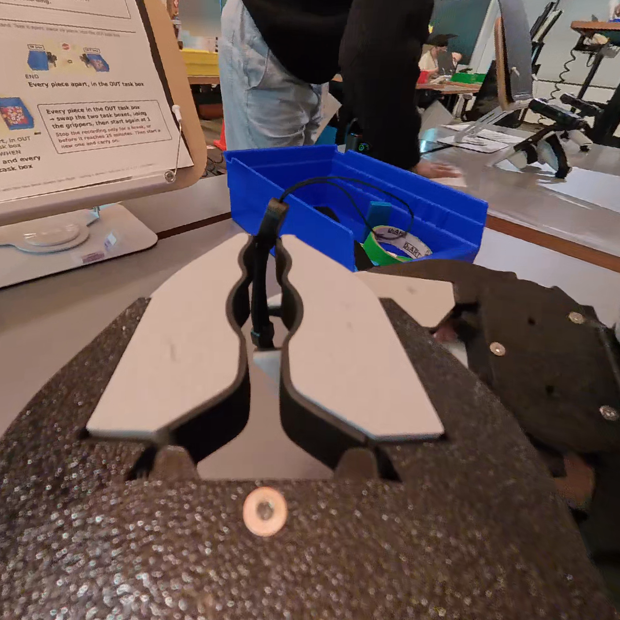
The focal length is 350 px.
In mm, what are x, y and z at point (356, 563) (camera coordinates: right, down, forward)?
(5, 31, 49)

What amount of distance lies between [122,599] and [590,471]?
0.175 metres

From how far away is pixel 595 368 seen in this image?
166 millimetres

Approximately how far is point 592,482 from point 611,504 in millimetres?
18

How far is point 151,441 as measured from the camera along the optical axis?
62mm

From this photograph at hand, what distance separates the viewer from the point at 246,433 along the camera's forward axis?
0.264m

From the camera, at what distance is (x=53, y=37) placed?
0.279 meters

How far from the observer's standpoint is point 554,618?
0.159 ft

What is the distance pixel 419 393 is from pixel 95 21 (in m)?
0.453

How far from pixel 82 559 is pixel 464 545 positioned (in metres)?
0.049

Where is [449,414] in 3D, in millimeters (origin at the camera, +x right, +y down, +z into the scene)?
(25, 19, 73)

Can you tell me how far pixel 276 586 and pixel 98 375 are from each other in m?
0.050

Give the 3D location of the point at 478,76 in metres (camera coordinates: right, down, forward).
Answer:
(2.174, -3.097, 4.626)

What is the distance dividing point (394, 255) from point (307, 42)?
0.593m

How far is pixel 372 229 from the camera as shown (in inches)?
18.22

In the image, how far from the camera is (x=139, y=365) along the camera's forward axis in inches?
2.88

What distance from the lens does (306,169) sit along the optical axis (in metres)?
0.570

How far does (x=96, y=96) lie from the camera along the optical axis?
311mm
